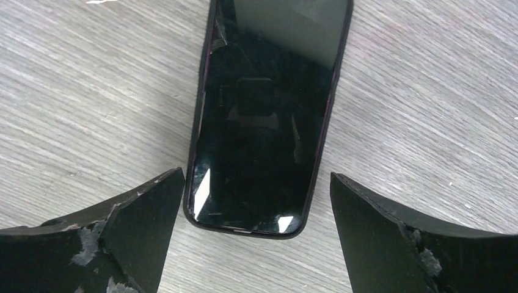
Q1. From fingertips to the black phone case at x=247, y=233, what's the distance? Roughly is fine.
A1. roughly 4 cm

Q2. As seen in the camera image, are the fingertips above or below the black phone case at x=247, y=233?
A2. above

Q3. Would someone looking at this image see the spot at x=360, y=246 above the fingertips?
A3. no

